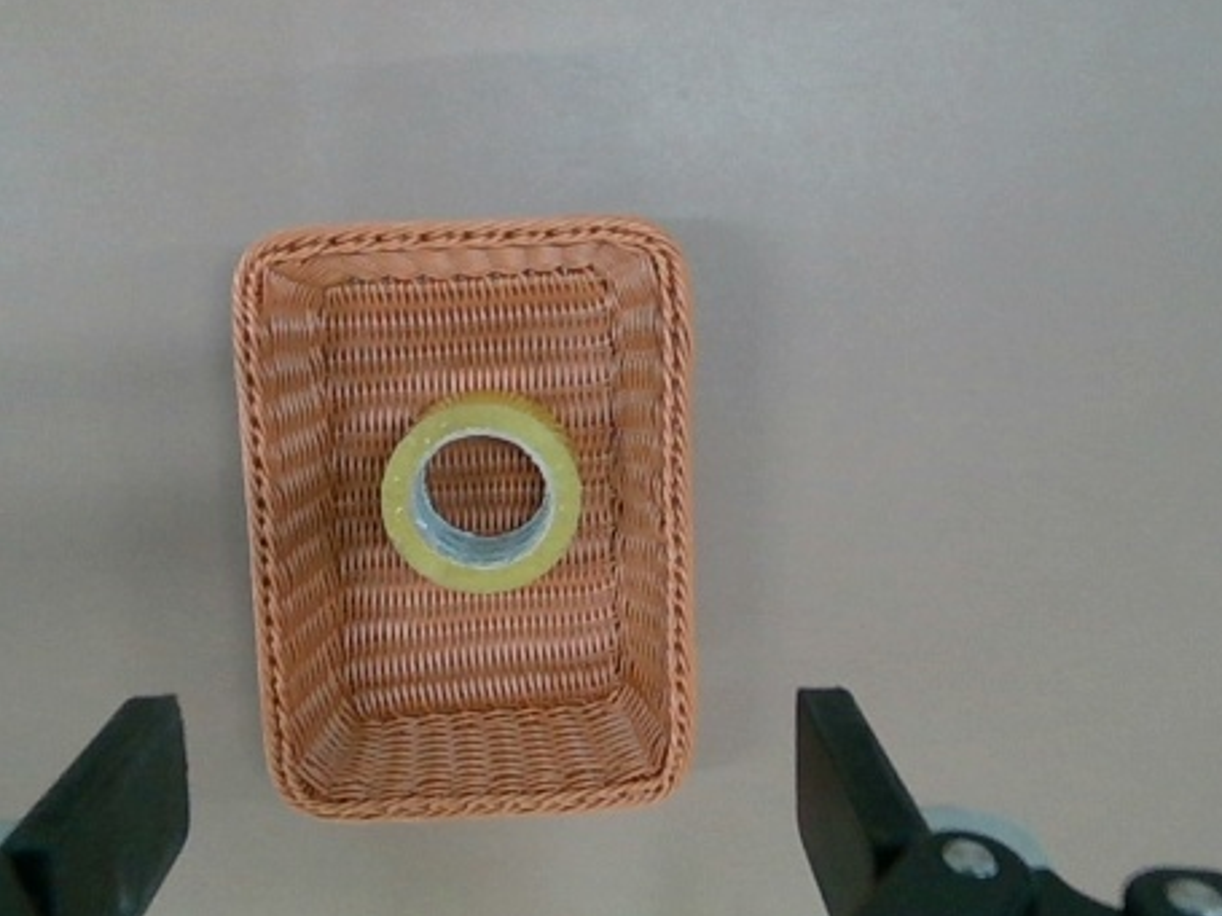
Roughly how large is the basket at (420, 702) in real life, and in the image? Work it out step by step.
True size ≈ 33.5 cm
Edges: (457, 225), (483, 813)
Apparent size = √((483 - 457)² + (813 - 225)²) = 589 px
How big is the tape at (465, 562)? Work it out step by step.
True size ≈ 11.4 cm
Edges: (482, 393), (482, 592)
Apparent size = 592 - 393 = 199 px
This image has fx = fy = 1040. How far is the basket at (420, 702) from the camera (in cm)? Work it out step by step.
Distance = focal length · true size / apparent size = 1040 · 33.5 / 589 = 59.2 cm
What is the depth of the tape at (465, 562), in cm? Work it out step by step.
Distance = focal length · true size / apparent size = 1040 · 11.4 / 199 = 59.6 cm
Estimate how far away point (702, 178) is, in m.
0.603
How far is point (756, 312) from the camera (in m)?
0.613
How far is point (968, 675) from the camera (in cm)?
64.5
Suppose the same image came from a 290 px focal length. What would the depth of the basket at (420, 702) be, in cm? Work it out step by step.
Distance = focal length · true size / apparent size = 290 · 33.5 / 589 = 16.5 cm
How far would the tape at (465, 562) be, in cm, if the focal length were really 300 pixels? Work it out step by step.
Distance = focal length · true size / apparent size = 300 · 11.4 / 199 = 17.2 cm
